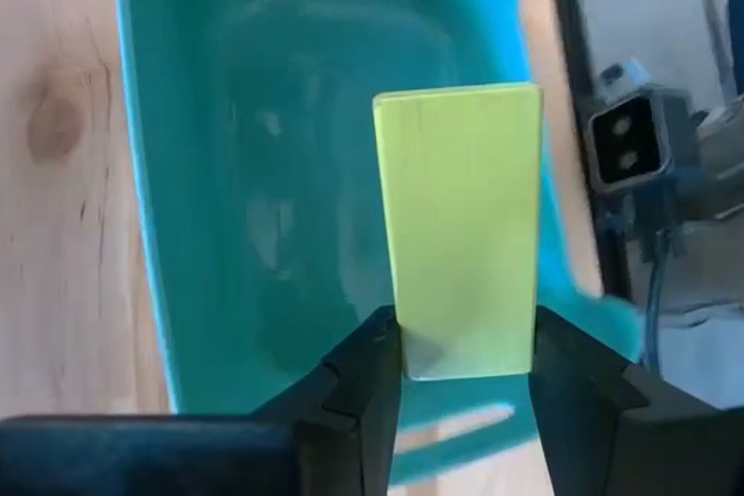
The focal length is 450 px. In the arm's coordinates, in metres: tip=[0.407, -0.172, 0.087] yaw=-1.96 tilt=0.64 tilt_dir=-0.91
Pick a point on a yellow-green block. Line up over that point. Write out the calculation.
Yellow-green block: at (458, 228)
Where the gripper would land: (464, 330)
Error right in the image ≈ -0.013 m
Error up in the image ≈ 0.018 m
Image right, in the arm's axes = (cos(yaw), sin(yaw)) = (cos(-1.96), sin(-1.96)) = (-0.379, -0.925)
Image up, in the arm's axes = (-sin(yaw), cos(yaw)) = (0.925, -0.379)
Move = error right * image right + error up * image up = -0.013 * (-0.379, -0.925) + 0.018 * (0.925, -0.379) = (0.022, 0.005) m
Target = tip + move = (0.407, -0.172) + (0.022, 0.005) = (0.429, -0.167) m
Distance to move = sqrt(0.022^2 + 0.005^2) = 0.023 m
Lined up to begin with (within 0.02 m)? 0.023 >= 0.02, so no
